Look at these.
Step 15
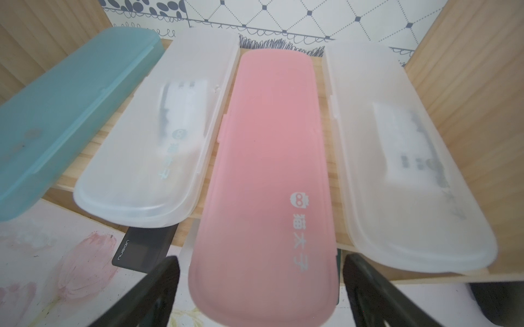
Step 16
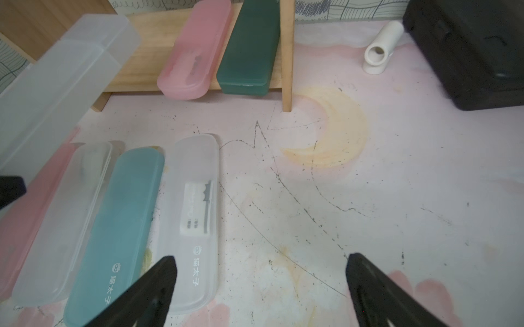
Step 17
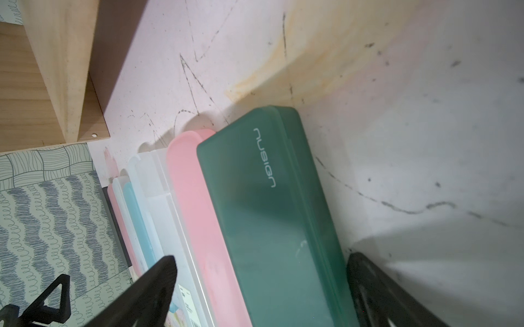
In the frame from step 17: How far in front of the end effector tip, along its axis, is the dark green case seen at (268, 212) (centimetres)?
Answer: 0.7 cm.
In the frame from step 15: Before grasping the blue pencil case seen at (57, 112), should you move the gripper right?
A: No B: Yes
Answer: A
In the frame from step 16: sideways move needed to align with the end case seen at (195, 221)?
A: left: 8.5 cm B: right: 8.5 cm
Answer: A
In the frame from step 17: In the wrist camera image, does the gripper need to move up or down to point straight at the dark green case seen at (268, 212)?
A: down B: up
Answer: B
